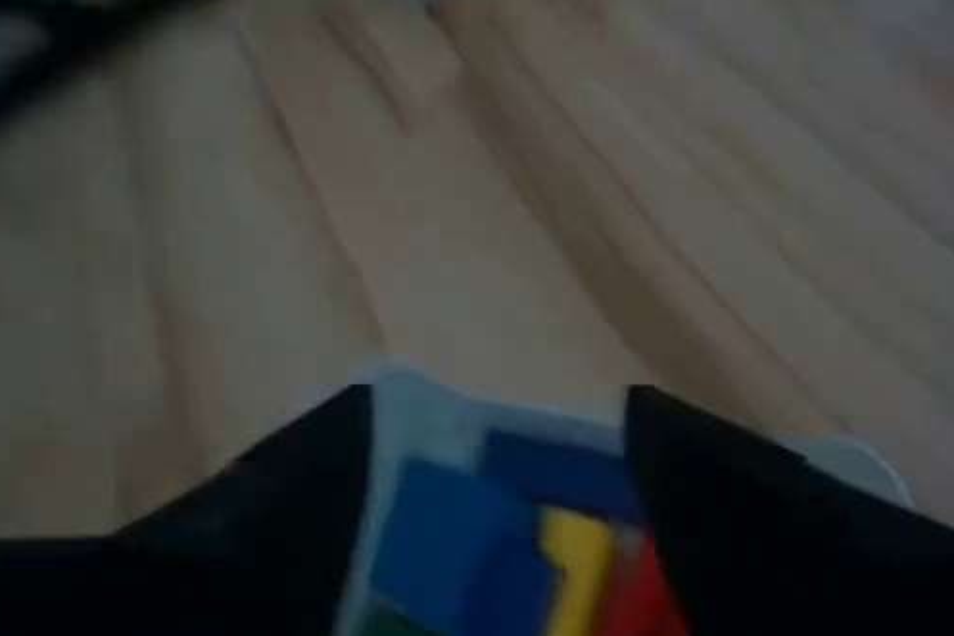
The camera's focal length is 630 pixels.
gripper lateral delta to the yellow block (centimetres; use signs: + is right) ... 4.0
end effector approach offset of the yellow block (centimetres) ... 9.5
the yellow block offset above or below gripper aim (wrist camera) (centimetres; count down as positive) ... 11.3
